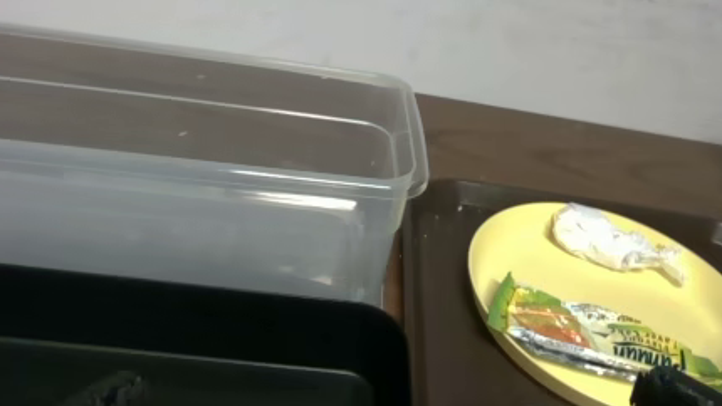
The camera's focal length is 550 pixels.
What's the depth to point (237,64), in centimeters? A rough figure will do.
35 centimeters
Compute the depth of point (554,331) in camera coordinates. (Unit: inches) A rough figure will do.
12 inches
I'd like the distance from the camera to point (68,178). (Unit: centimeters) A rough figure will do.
24 centimeters
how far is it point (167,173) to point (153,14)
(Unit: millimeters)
411 millimeters
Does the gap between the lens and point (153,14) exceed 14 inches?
yes
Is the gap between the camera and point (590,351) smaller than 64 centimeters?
yes
